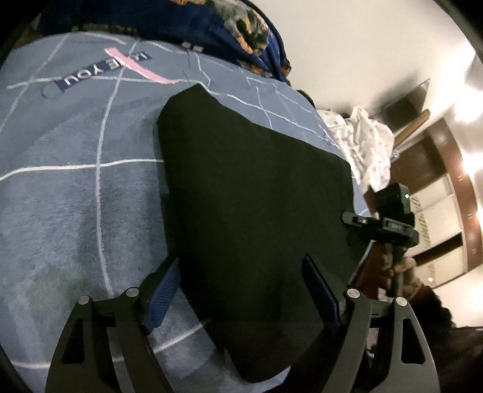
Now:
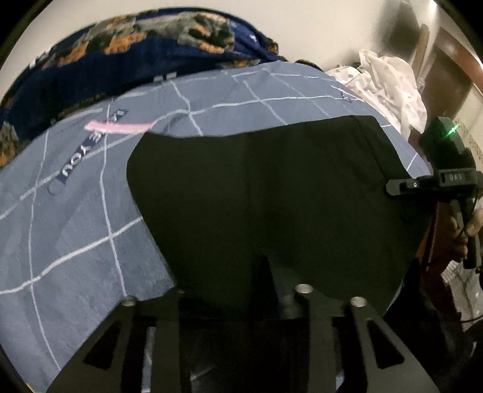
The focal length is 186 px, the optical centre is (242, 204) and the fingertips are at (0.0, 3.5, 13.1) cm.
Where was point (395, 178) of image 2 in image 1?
[350, 212]
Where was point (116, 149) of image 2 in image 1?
[130, 84]
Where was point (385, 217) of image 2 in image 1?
[336, 235]
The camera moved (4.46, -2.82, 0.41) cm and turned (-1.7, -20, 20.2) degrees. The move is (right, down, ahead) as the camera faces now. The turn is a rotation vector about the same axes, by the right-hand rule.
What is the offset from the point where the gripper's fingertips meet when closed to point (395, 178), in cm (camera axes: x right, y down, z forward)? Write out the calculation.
Same point in image 1: (350, 212)
Lens distortion: too large to triangulate
Depth: about 16.0 cm
Right of the camera: about 17.9 cm
Down from the camera: about -3.0 cm
Offset = (right, down, depth) - fingertips = (17.9, -3.0, 16.0) - (0.0, 3.5, 13.1) = (17.9, -6.5, 2.9) cm
Would the fingertips close on that exact spot? no
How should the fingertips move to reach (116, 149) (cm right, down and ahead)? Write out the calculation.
Same point in image 1: (130, 84)
Lens distortion: too large to triangulate
Depth: about 17.2 cm
Right of the camera: about -14.6 cm
Down from the camera: about -6.4 cm
Offset = (right, down, depth) - fingertips = (-14.6, -6.4, 17.2) - (0.0, 3.5, 13.1) = (-14.6, -9.9, 4.1) cm
Would the fingertips close on that exact spot? no
